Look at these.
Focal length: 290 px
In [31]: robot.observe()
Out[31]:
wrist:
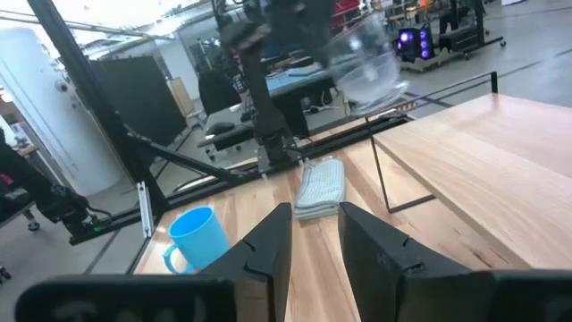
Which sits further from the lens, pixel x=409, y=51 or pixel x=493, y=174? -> The farther one is pixel x=409, y=51.
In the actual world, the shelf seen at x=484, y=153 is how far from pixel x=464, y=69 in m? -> That's roughly 4.12 m.
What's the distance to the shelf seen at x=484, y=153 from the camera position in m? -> Around 0.31 m.
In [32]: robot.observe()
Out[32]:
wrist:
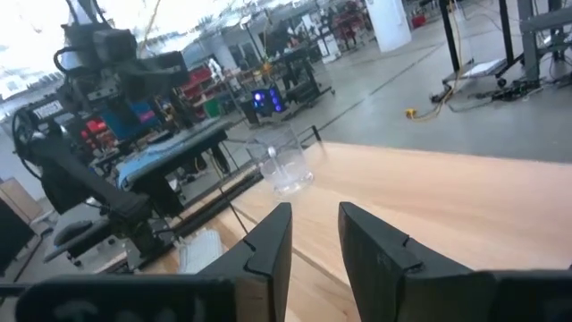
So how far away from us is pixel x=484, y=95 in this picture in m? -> I'd say 2.74 m.
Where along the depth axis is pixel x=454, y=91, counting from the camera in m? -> Approximately 3.12 m.
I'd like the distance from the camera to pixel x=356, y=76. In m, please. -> Close to 5.18 m.
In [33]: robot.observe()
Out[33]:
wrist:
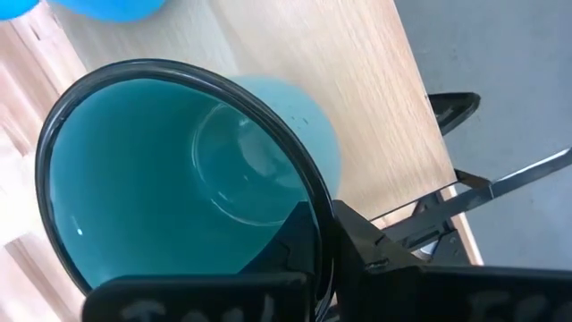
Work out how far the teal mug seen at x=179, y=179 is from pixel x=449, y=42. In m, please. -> ~1.22 m
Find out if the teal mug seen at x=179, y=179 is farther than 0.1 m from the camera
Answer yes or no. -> Yes
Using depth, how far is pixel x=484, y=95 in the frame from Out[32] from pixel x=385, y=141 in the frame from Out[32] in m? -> Around 1.02 m.
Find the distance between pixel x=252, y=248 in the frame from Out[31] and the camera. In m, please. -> Depth: 0.07 m.
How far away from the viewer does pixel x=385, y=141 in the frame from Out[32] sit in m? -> I'd say 2.82 m.
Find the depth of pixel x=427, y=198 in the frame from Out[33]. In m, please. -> 0.21 m or so.
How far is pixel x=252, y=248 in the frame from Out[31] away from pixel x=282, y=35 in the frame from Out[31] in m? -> ~0.31 m
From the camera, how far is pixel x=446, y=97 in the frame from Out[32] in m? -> The camera is 3.03 m from pixel x=446, y=97 in the frame from Out[32].
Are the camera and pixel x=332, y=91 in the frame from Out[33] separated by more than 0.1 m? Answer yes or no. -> Yes
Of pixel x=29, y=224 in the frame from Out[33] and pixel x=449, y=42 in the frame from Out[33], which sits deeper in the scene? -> It's pixel x=449, y=42 in the frame from Out[33].
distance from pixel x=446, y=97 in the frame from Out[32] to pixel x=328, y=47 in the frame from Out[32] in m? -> Around 2.85 m.
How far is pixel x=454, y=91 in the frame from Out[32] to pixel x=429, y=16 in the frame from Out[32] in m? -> It's about 3.28 m.
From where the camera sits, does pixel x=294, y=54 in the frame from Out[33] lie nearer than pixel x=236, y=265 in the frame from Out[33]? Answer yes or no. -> No
